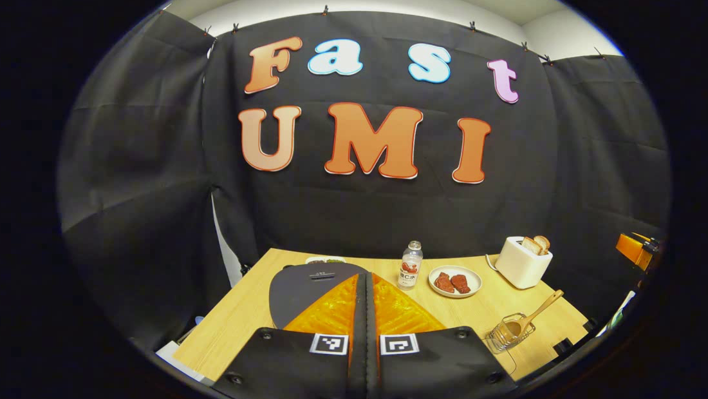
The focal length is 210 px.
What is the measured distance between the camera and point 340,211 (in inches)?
33.30

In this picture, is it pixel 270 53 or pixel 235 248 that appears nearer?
pixel 270 53

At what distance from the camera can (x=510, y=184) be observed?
739mm

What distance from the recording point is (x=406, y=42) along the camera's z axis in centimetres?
61.4

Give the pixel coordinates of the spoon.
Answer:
(542, 310)

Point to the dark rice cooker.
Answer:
(309, 283)

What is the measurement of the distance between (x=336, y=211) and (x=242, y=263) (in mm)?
720

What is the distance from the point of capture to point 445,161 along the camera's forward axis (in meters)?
0.748

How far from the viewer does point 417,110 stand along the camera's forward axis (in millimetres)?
696

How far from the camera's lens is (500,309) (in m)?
0.432

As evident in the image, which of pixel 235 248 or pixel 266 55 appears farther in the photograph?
pixel 235 248

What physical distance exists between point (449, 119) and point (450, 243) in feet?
1.994

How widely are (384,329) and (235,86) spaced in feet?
3.610

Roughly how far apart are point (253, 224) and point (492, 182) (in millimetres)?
1198

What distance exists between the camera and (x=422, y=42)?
607 mm

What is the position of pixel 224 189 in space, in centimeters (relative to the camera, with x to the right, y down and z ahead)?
(-66.4, -5.1, 90.8)

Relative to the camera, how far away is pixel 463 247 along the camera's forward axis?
0.840 meters

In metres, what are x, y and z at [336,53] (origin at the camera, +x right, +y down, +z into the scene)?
(-0.082, -0.695, 0.657)

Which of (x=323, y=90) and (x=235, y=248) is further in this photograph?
(x=235, y=248)
